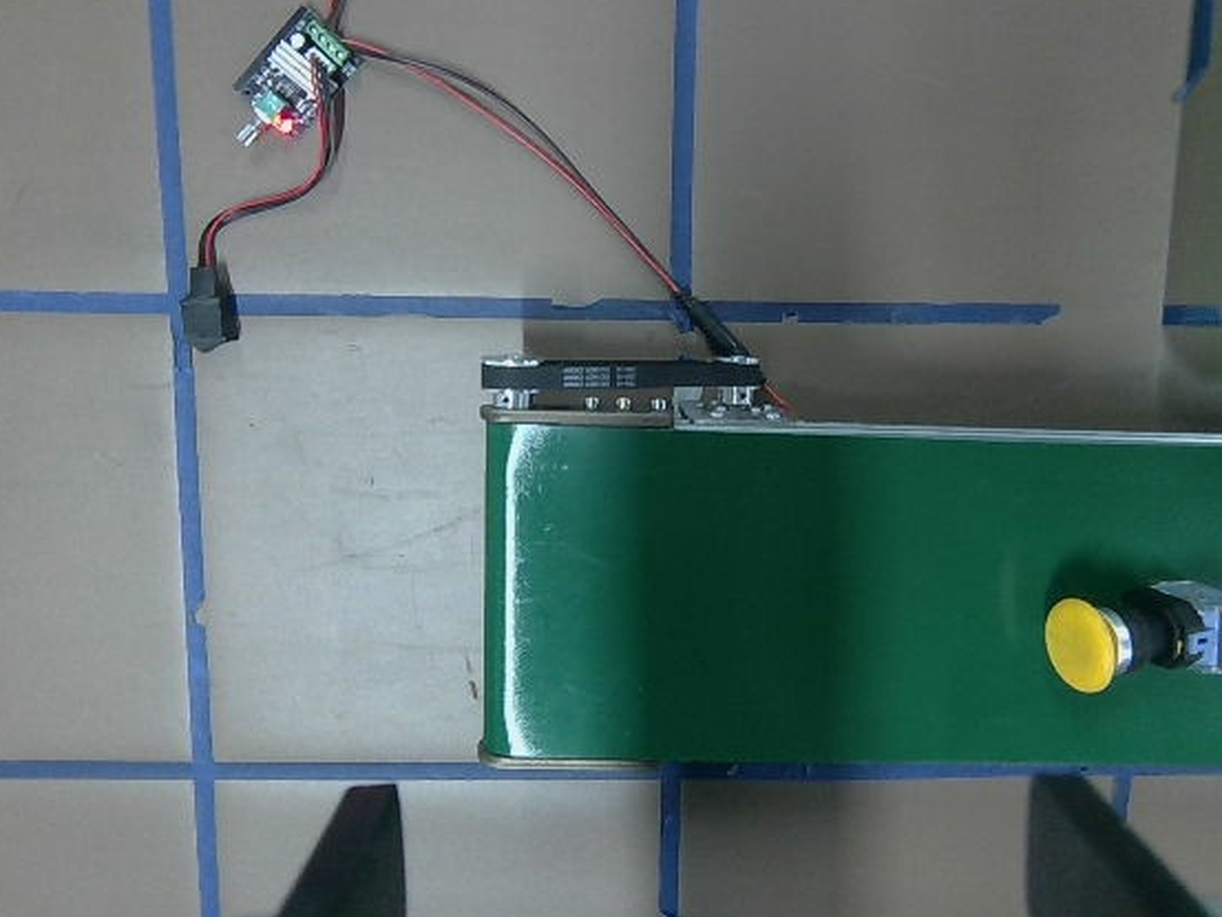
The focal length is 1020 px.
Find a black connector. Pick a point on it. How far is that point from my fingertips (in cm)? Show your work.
Where the fingertips would meet: at (706, 802), depth ~ 16.0 cm
Black connector: at (211, 303), depth ~ 47.2 cm
Forward = object depth - fingertip depth = 47.2 - 16.0 = 31.2 cm
Right of the fingertips ~ -20.4 cm
Down from the fingertips ~ -11.8 cm
Distance = sqrt(forward**2 + right**2 + down**2) = sqrt(31.2**2 + (-20.4)**2 + (-11.8)**2) = 39.1 cm
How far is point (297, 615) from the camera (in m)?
0.511
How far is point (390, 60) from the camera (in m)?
0.471
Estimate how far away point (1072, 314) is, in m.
0.500
